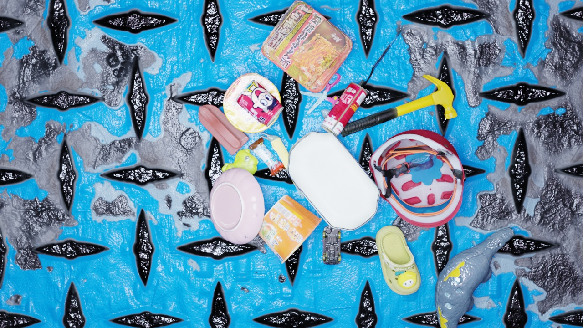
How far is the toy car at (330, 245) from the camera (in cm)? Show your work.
Edges: (329, 226), (329, 264)
Physical size parallel to the image plane: about 10.1 cm
Size in the image = 264 - 226 = 38 px
Focal length: about 420 px
Depth = focal length * physical size / size in the image = 420 * 10.1 / 38 = 111.6 cm
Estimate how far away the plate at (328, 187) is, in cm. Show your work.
Edges: (298, 139), (366, 222)
Physical size parallel to the image plane: about 26.9 cm
Size in the image = sqrt((366 - 298)^2 + (222 - 139)^2) = 107 px
Depth = focal length * physical size / size in the image = 420 * 26.9 / 107 = 105.6 cm
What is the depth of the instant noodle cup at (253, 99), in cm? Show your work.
Edges: (223, 107), (283, 107)
Physical size parallel to the image plane: about 14.9 cm
Size in the image = 283 - 223 = 60 px
Depth = focal length * physical size / size in the image = 420 * 14.9 / 60 = 104.3 cm
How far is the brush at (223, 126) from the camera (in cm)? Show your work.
Edges: (200, 106), (240, 147)
Physical size parallel to the image plane: about 14.7 cm
Size in the image = sqrt((240 - 200)^2 + (147 - 106)^2) = 57 px
Depth = focal length * physical size / size in the image = 420 * 14.7 / 57 = 108.3 cm
